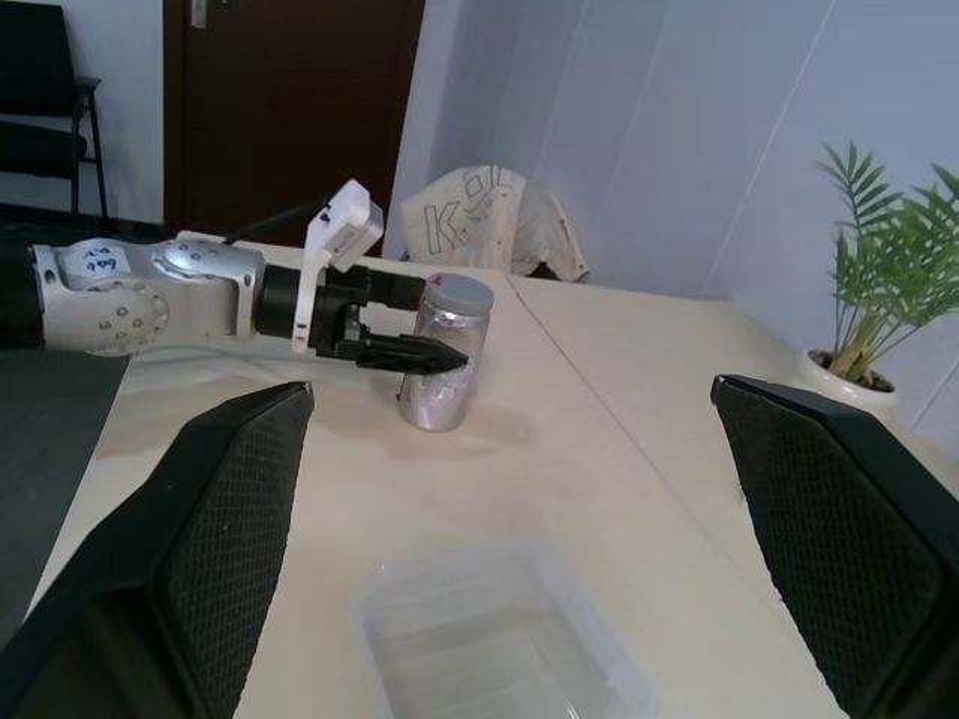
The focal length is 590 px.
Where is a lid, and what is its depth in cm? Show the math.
Pixel: (454, 292)
Endpoints: (426, 286), (494, 303)
Span in pixels = √((494 - 426)² + (303 - 286)²) = 70 px
Actual span ≈ 5.0 cm
Depth = focal length × actual span / span in pixels = 590 × 5.0 / 70 = 42.1 cm
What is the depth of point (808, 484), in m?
0.076
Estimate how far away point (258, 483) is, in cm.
7.8
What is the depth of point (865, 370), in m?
0.583
